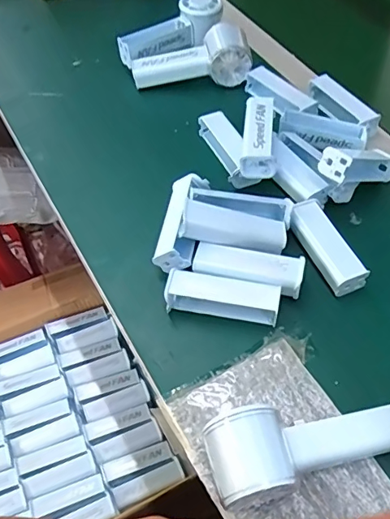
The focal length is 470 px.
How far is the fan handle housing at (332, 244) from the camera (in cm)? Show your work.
Edges: (298, 203), (356, 290)
Real span ~ 10.3 cm
Span in the image = sqrt((356 - 298)**2 + (290 - 203)**2) = 105 px
Distance = focal length * real span / span in the image = 470 * 10.3 / 105 = 46.1 cm
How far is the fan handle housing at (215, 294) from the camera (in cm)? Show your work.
Edges: (164, 289), (279, 306)
Real span ~ 10.5 cm
Span in the image = sqrt((279 - 164)**2 + (306 - 289)**2) = 116 px
Distance = focal length * real span / span in the image = 470 * 10.5 / 116 = 42.5 cm
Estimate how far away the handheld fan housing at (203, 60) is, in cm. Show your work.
Edges: (137, 88), (247, 40)
Real span ~ 15.4 cm
Span in the image = sqrt((247 - 137)**2 + (88 - 40)**2) = 120 px
Distance = focal length * real span / span in the image = 470 * 15.4 / 120 = 60.3 cm
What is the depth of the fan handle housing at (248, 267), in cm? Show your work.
Edges: (194, 254), (303, 279)
Real span ~ 10.6 cm
Span in the image = sqrt((303 - 194)**2 + (279 - 254)**2) = 112 px
Distance = focal length * real span / span in the image = 470 * 10.6 / 112 = 44.5 cm
